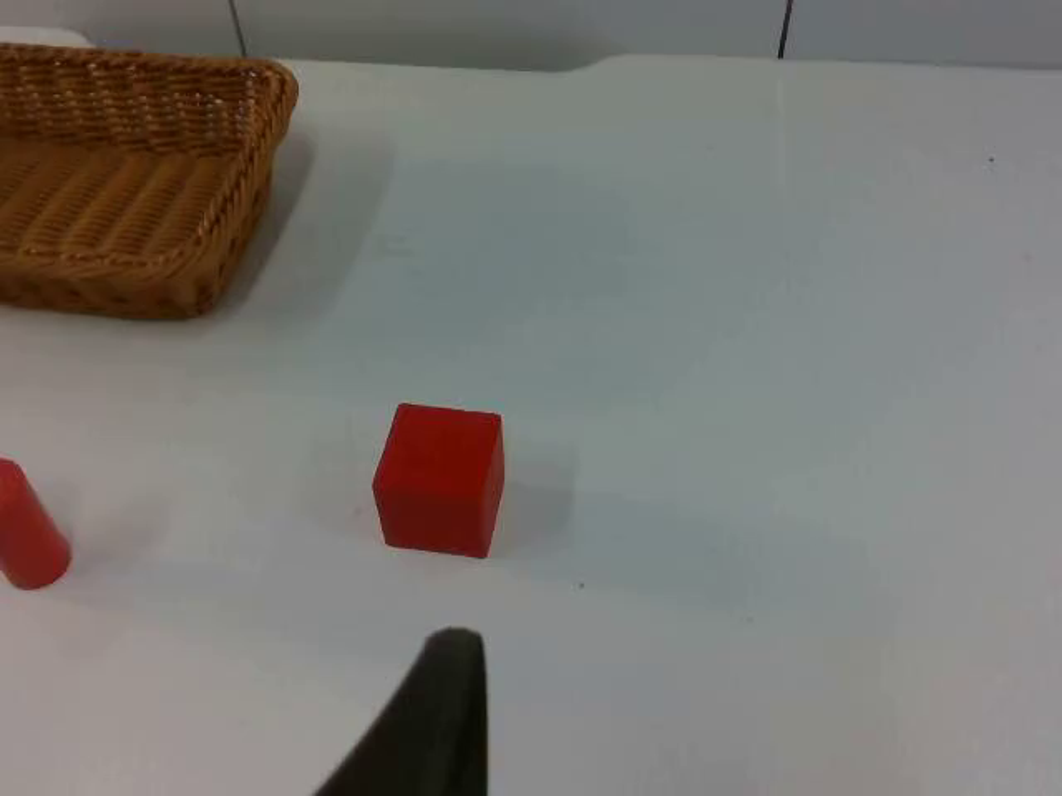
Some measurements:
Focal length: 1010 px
A grasp on the red cube at (440, 473) requires a jaw opening of about 5.8 cm.
